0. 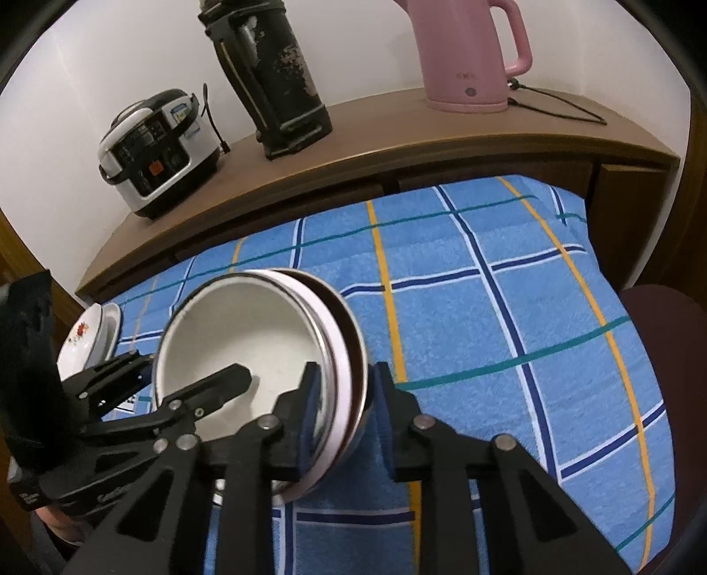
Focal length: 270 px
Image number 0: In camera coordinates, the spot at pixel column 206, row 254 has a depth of 321 mm.
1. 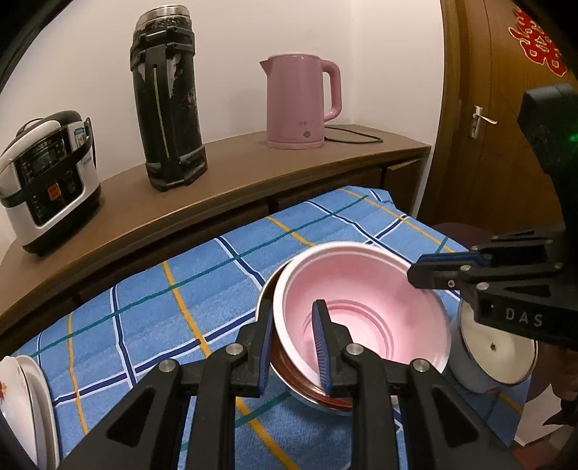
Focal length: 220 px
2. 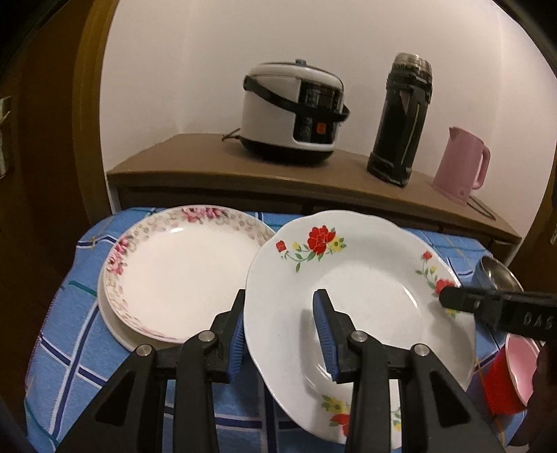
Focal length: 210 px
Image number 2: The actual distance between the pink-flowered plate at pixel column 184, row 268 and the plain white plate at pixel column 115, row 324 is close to 91 mm.
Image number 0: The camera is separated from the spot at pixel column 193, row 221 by 319 mm.
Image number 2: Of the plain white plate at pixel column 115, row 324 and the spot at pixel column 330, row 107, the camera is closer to the plain white plate at pixel column 115, row 324.
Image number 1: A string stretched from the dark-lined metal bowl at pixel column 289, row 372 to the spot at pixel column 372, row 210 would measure 300 mm.
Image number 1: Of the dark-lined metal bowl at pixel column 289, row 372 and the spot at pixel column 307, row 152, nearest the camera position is the dark-lined metal bowl at pixel column 289, row 372.
